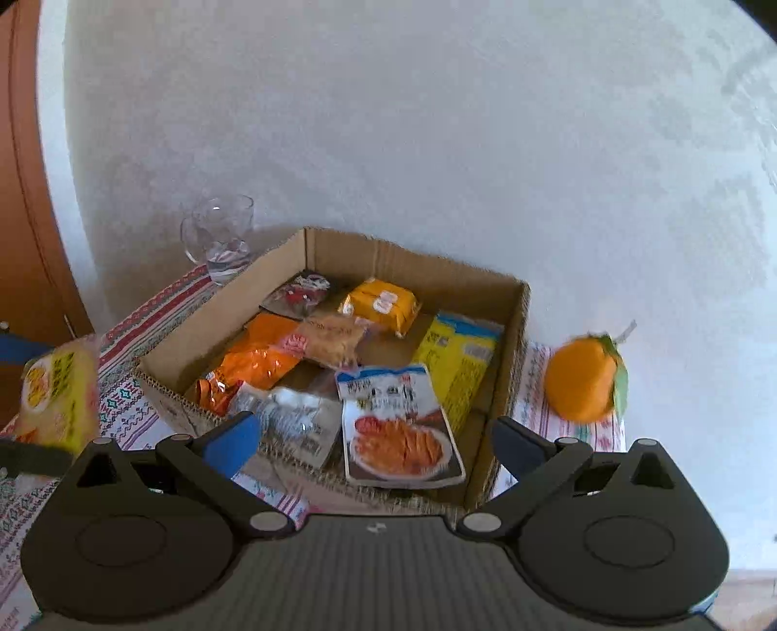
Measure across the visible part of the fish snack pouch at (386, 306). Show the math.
Actual size ≈ 6.9 cm
Edge pixels: (350, 291), (415, 318)
Apparent size = √((415 - 350)² + (318 - 291)²) = 70 px
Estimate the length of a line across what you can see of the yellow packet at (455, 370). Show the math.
Actual size ≈ 6.3 cm
Edge pixels: (414, 354), (480, 381)
Apparent size = √((480 - 414)² + (381 - 354)²) = 71 px
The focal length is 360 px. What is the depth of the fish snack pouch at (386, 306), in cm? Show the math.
Depth = focal length × actual size / apparent size = 360 × 6.9 / 70 = 35.5 cm
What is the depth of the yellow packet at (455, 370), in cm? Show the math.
Depth = focal length × actual size / apparent size = 360 × 6.3 / 71 = 31.9 cm
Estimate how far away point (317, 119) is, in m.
0.338
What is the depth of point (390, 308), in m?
0.344
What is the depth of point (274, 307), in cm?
35.6
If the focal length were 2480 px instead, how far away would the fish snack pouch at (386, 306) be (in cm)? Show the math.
Depth = focal length × actual size / apparent size = 2480 × 6.9 / 70 = 244.5 cm
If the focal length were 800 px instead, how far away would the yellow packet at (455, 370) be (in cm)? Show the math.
Depth = focal length × actual size / apparent size = 800 × 6.3 / 71 = 71.0 cm
